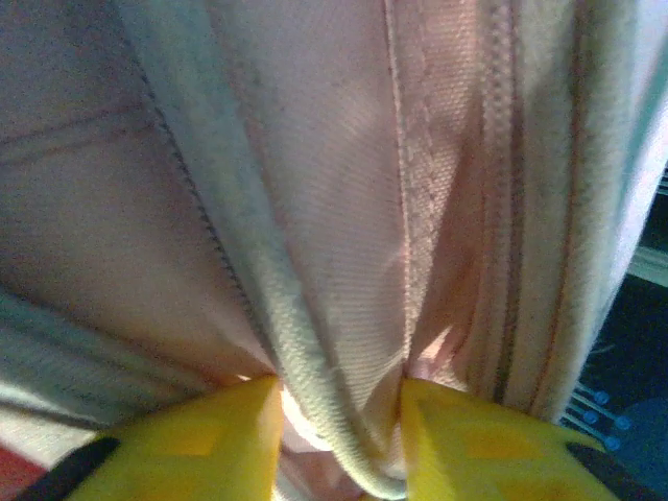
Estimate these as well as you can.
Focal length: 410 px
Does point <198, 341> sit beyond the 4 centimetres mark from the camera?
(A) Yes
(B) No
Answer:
A
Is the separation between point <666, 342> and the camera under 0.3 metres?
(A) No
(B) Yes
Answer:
A
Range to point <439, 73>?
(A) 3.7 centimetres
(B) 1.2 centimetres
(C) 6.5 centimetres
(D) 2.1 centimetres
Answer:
C
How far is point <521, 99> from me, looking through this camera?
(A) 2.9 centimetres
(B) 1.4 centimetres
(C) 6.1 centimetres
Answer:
C
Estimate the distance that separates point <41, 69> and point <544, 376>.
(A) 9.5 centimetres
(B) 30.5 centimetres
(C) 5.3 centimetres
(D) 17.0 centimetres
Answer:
A
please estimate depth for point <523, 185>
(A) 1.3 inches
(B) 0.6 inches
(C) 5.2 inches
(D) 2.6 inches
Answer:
D
